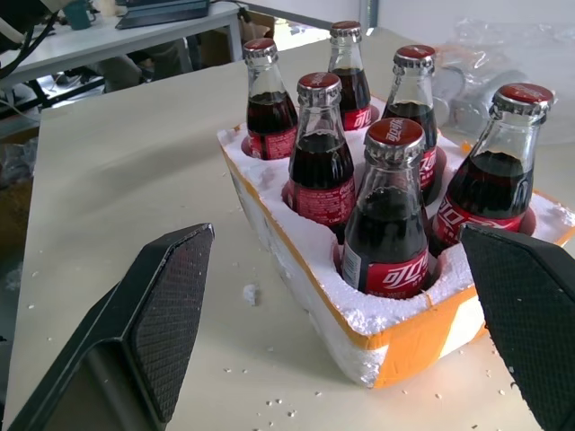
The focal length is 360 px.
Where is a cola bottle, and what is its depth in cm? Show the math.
Location: (386, 240)
Edge pixels: (355, 208), (423, 208)
Span in pixels = 423 − 355 = 68 px
True span ≈ 3.7 cm
Depth = focal length × true span / span in pixels = 360 × 3.7 / 68 = 19.6 cm
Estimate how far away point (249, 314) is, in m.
0.311
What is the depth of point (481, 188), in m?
0.212
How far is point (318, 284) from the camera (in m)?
0.215
